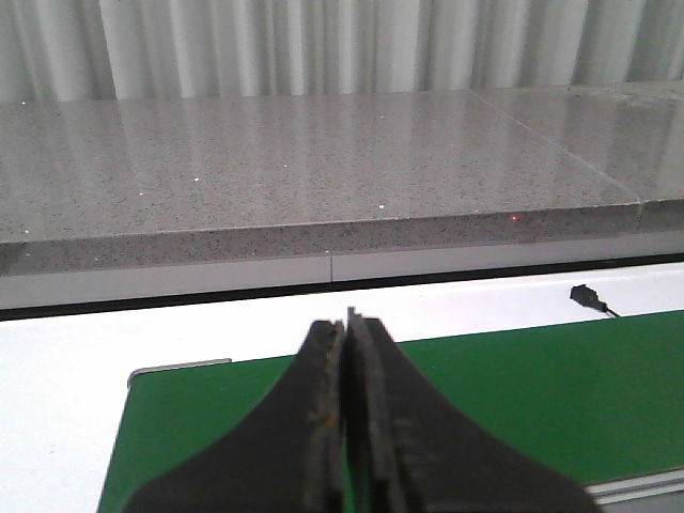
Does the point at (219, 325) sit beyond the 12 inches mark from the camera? Yes.
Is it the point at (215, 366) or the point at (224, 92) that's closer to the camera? The point at (215, 366).
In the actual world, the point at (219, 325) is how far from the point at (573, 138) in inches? 25 inches.
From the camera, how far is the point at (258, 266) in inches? 24 inches.
